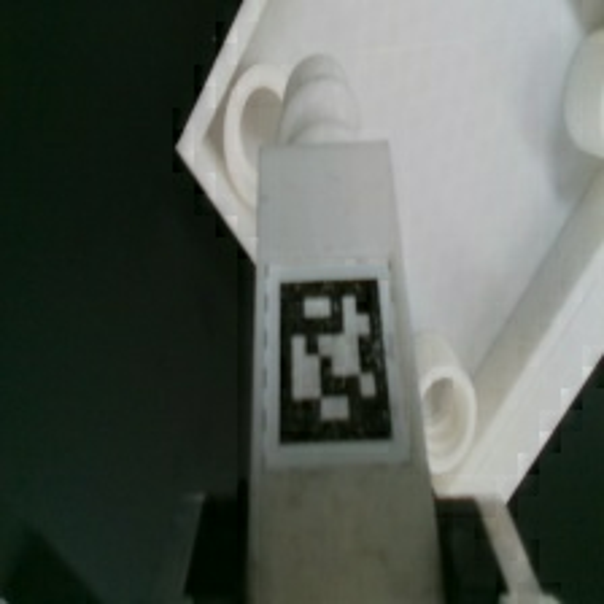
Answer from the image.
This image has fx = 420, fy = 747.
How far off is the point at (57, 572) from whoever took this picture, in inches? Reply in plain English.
In camera coordinates, the point at (57, 572) has a depth of 9.5 inches.

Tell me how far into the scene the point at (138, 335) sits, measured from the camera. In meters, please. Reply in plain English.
The estimated depth of the point at (138, 335) from the camera is 0.218 meters.

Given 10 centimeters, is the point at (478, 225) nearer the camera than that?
no

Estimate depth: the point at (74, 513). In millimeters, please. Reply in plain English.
In camera coordinates, the point at (74, 513) has a depth of 234 millimeters.

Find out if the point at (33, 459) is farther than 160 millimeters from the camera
yes

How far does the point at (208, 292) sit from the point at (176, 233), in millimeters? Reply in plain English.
Taking depth into account, the point at (176, 233) and the point at (208, 292) are 23 millimeters apart.

